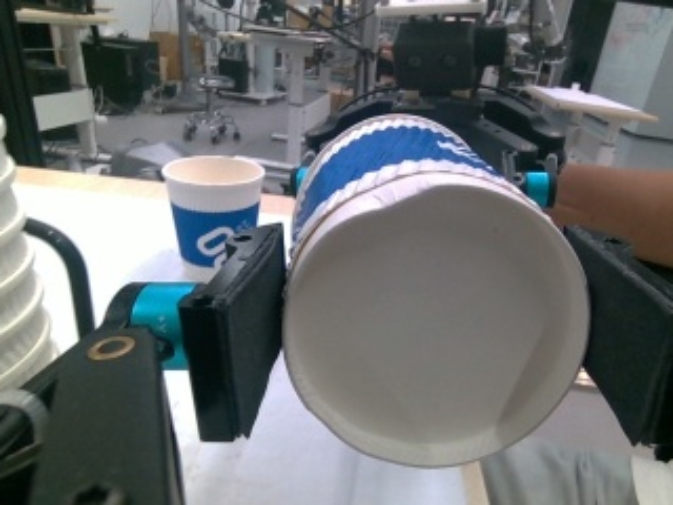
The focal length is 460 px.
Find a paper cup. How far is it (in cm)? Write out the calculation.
Location: (438, 295)
Edges: (317, 418), (516, 189)
Apparent size = √((516 − 317)² + (418 − 189)²) = 303 px
Physical size ≈ 5.8 cm
Distance from the camera = focal length × physical size ÷ apparent size = 460 × 5.8 ÷ 303 = 8.8 cm
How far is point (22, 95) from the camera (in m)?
1.155
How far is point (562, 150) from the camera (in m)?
0.211
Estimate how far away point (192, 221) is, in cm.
35.6
